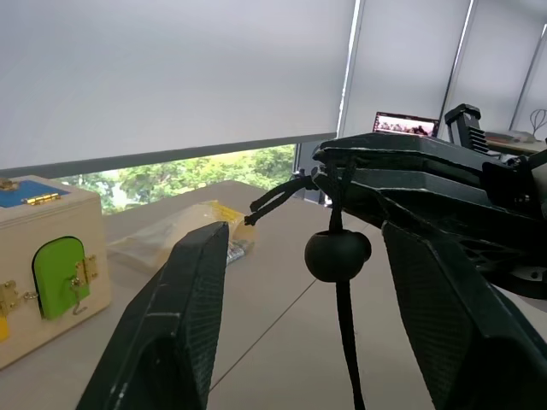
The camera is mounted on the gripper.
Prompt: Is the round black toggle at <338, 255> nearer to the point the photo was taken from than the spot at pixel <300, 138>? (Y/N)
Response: Y

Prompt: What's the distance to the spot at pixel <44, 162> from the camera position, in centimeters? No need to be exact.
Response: 61 cm

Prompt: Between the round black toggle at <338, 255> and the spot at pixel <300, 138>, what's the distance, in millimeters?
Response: 1239 mm

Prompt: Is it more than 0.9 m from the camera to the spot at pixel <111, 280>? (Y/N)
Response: N

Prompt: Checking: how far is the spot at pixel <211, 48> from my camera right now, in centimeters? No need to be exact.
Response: 84 cm

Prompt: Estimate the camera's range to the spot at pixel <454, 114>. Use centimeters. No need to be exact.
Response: 15 cm

